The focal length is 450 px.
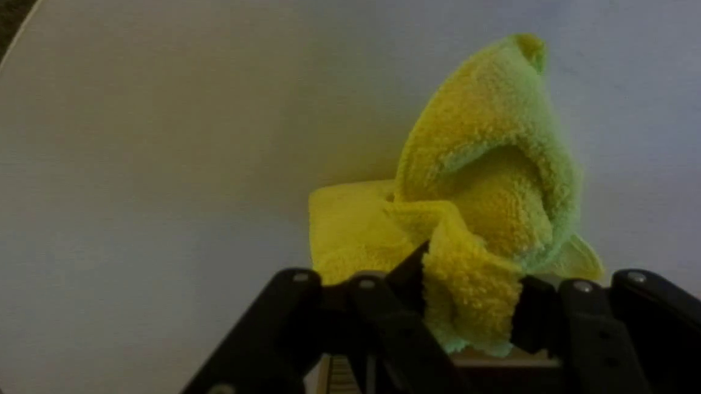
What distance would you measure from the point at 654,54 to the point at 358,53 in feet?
0.533

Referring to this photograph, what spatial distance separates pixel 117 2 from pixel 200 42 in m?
0.046

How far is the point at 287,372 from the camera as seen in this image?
98 mm

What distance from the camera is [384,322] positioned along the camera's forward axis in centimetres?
10.1

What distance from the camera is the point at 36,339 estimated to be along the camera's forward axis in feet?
1.537

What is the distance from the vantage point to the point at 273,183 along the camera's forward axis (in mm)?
318

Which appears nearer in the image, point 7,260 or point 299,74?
point 299,74

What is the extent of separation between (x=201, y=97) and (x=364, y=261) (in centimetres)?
16.3

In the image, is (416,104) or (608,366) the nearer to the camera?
(608,366)

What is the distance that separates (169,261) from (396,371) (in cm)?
33.6

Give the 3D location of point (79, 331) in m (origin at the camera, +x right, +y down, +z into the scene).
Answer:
(-0.272, 0.135, 0.453)

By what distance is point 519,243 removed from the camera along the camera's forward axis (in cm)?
14.3

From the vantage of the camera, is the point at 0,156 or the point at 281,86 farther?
the point at 0,156

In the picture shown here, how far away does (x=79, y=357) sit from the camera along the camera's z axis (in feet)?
1.590

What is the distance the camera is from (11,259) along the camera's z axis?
1.285ft

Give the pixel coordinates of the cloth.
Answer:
(484,118)

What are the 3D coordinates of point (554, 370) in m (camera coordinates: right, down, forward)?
(0.043, 0.037, 0.094)

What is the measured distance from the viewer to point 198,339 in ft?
1.469
